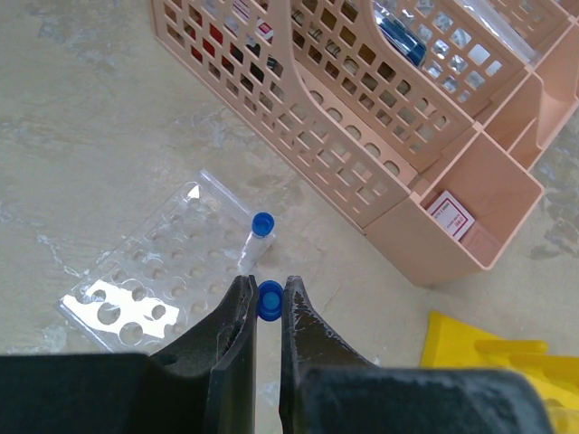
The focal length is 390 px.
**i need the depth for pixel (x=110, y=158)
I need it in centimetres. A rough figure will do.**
Around 31 cm.

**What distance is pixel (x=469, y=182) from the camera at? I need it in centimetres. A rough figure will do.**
Estimated at 32 cm.

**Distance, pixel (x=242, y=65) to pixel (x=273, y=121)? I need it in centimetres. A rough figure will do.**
approx 5 cm

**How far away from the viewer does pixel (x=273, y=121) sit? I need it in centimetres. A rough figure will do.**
31 cm.

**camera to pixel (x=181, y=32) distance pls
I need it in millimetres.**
Close to 306 mm.

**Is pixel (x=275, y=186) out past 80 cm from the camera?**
nope

